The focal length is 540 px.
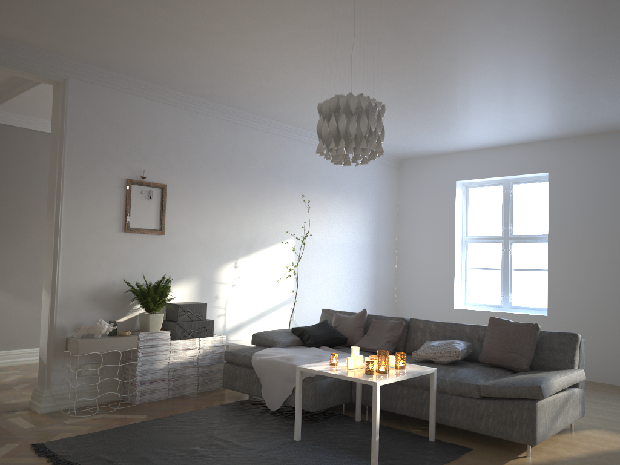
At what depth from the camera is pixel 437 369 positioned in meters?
4.03

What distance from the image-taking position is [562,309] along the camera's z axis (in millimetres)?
6242

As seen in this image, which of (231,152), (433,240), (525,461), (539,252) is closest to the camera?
(525,461)

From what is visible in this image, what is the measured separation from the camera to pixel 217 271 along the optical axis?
543cm

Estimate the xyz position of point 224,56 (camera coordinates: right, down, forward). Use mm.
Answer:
(-653, -1421, 4123)

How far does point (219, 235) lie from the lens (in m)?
5.45

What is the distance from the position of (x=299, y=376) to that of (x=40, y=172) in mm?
4330

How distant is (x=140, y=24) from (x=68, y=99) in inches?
44.2

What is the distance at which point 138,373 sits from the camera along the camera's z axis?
4498mm

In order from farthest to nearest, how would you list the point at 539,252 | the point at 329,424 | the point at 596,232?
the point at 539,252 > the point at 596,232 > the point at 329,424

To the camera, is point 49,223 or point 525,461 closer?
point 525,461

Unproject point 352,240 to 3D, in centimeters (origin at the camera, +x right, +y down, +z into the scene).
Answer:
(55, 0, 706)

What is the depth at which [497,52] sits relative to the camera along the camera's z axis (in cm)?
392

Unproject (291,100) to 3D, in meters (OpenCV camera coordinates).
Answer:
(-0.18, -1.36, 5.19)

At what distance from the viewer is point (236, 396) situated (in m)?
4.85

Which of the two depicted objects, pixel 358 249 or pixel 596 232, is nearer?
pixel 596 232

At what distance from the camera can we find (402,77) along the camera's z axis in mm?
4471

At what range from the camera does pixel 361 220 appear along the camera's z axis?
7.22m

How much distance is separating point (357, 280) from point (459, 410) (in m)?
3.50

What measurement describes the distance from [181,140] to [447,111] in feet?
8.64

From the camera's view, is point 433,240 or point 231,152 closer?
point 231,152

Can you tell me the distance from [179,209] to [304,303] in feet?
6.63

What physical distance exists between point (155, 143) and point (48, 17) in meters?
1.52
